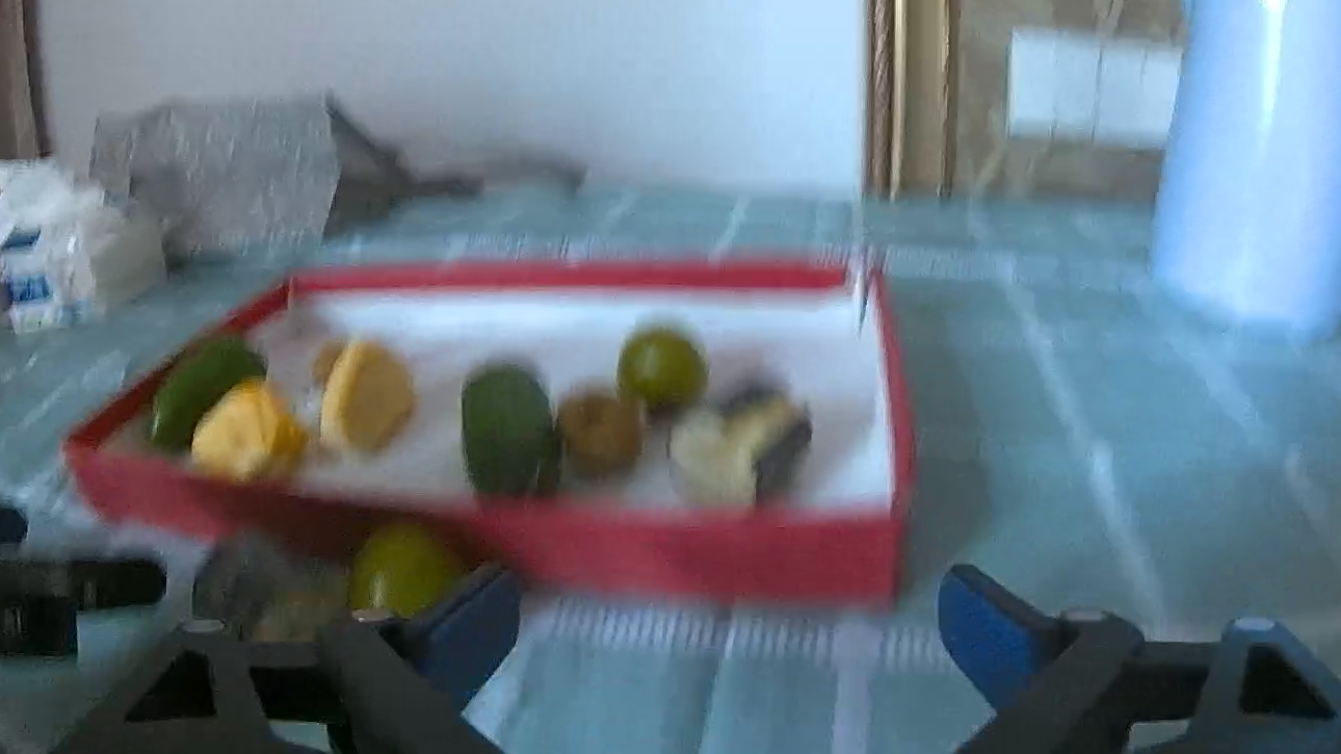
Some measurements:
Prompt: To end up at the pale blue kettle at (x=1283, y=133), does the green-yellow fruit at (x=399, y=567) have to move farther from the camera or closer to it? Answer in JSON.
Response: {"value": "farther"}

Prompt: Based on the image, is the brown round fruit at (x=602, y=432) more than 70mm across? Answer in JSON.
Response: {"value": false}

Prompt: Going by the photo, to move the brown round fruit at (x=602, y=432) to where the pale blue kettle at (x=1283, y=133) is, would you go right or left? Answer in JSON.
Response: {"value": "right"}

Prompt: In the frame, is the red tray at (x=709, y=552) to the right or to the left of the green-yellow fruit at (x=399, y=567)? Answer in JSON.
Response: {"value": "right"}

